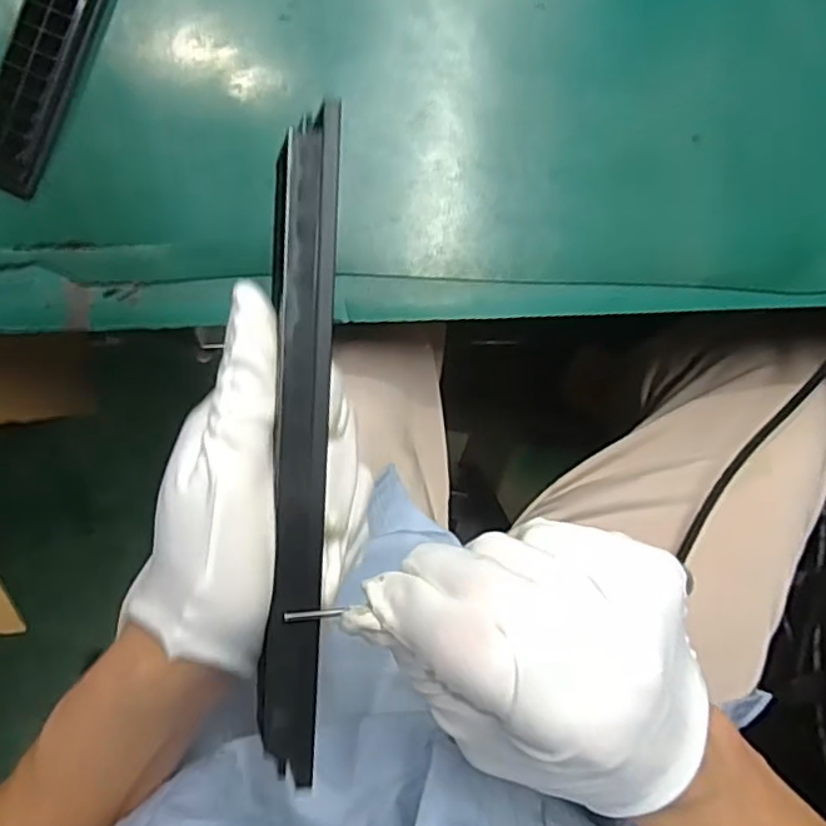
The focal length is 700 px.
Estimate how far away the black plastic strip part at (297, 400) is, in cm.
22.9
